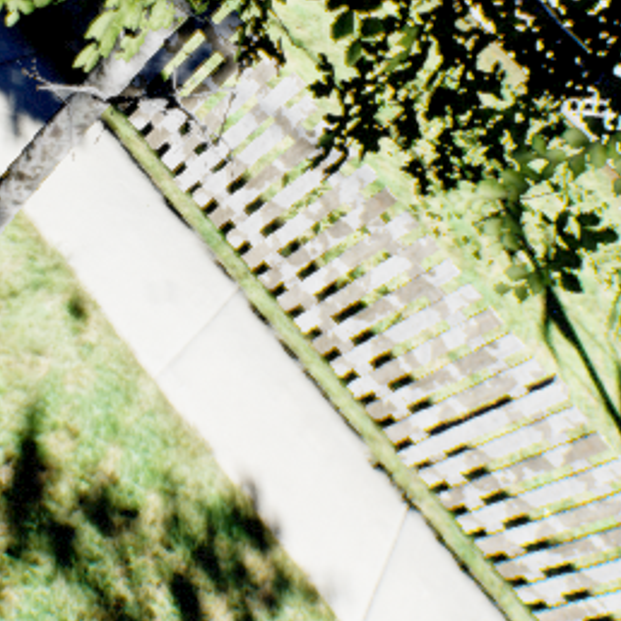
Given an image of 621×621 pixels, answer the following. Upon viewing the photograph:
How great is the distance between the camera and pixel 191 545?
4277mm

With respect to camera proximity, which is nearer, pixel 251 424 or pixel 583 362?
pixel 251 424

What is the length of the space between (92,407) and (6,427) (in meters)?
0.53

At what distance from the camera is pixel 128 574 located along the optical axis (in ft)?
12.9

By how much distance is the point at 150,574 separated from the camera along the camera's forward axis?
13.2 ft

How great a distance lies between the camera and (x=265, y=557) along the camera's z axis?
463 cm

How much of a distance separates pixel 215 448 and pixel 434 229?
443 cm

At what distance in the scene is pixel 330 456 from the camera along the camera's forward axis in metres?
5.43

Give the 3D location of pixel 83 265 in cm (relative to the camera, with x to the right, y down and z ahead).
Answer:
(-137, -26, 453)

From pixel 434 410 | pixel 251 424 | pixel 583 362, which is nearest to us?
pixel 251 424

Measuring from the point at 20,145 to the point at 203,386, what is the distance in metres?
1.88

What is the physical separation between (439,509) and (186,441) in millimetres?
2177

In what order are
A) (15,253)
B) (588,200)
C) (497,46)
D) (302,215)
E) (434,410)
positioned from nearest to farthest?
(15,253), (302,215), (434,410), (588,200), (497,46)

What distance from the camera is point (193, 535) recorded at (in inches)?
170

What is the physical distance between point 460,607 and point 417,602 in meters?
0.42

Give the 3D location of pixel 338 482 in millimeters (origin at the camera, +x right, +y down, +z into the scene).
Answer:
(110, 1022, 5361)

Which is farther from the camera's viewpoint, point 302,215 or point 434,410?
point 434,410

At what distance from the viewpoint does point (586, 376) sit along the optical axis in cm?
921

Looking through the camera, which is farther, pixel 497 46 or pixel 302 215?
pixel 497 46

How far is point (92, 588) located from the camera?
375 centimetres

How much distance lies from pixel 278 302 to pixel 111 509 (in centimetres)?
233

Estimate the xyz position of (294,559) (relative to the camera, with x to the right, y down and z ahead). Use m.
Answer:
(-0.15, 1.33, 4.79)

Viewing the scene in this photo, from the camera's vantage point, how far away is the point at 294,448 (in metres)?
5.20
